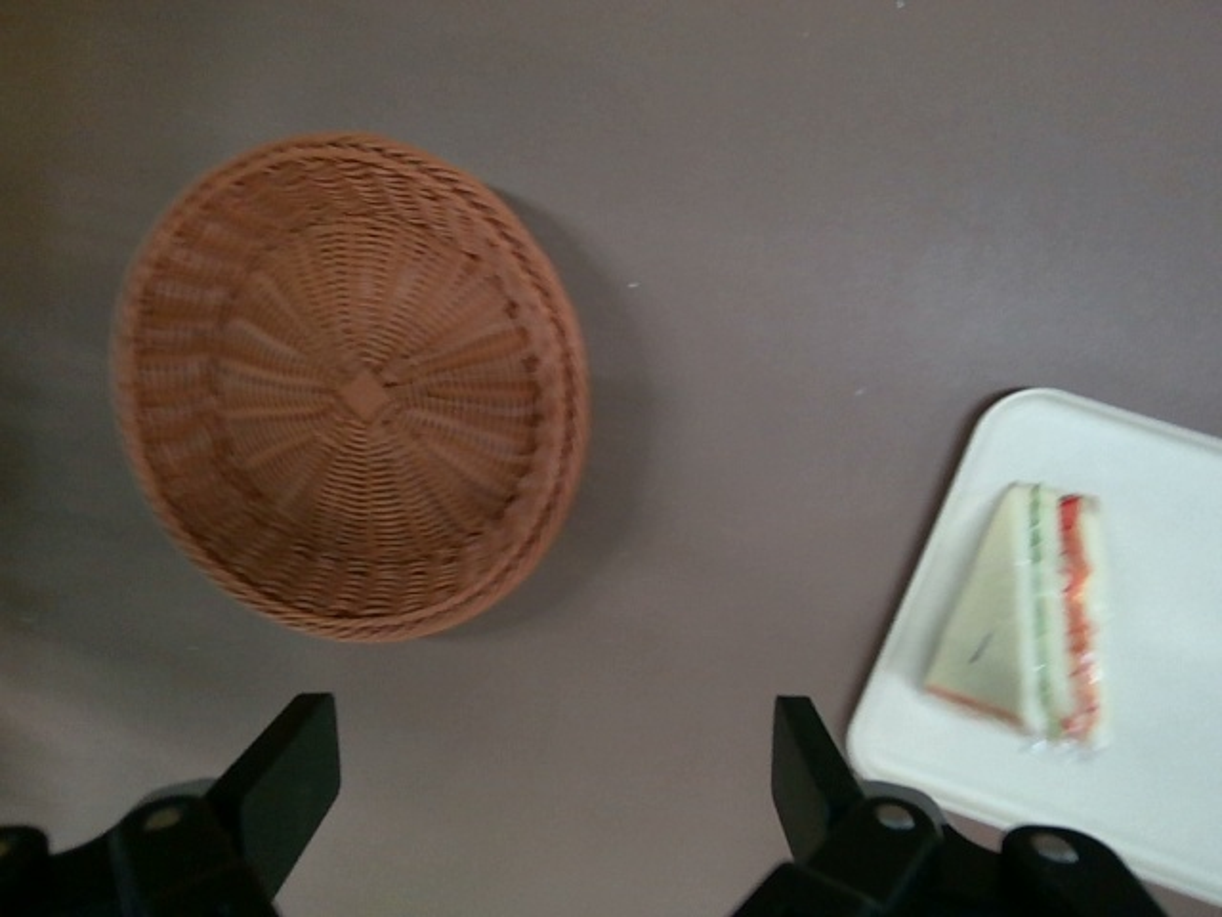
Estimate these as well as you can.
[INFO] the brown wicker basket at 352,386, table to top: 0.058 metres
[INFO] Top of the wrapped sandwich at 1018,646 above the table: 0.059 metres
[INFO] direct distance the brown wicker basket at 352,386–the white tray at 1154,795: 0.559 metres
